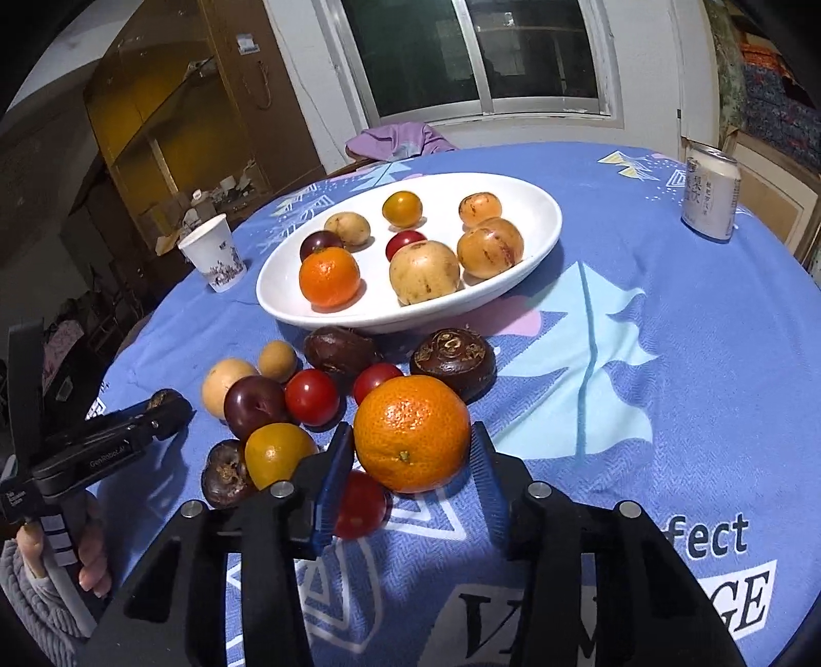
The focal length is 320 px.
### Ignore everything else; how wide is the orange near <411, 425>?
a) 1.7 inches
b) 3.4 inches
c) 0.8 inches
a

### Quick one: depth of the orange near <411, 425>?
a) 6.0 inches
b) 8.6 inches
c) 12.4 inches
d) 4.2 inches
d

### What's the depth to the paper cup?
a) 11.8 inches
b) 50.6 inches
c) 24.5 inches
a

### Estimate how far from the lens the white dish is.
a) 5.1 inches
b) 9.4 inches
c) 2.8 inches
b

### Please determine how far apart the paper cup near <209, 246> and the orange near <411, 425> are.
a) 13.4 inches
b) 7.9 inches
c) 4.6 inches
a

